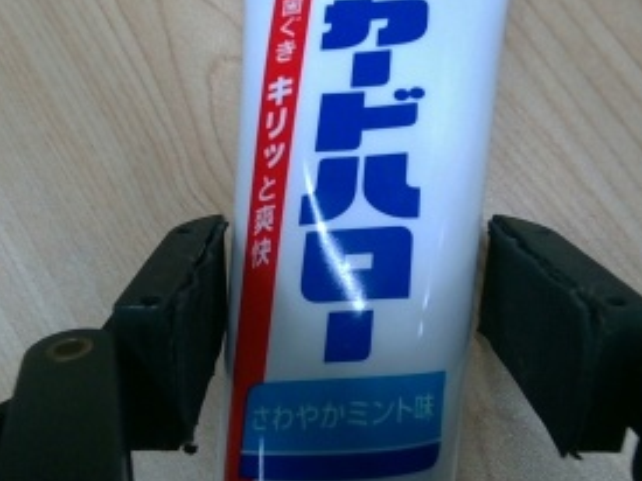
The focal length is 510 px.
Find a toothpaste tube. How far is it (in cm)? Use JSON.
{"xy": [367, 173], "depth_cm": 8.6}
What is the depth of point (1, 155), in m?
0.123
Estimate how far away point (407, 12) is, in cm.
9.3
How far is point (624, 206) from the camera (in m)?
0.109
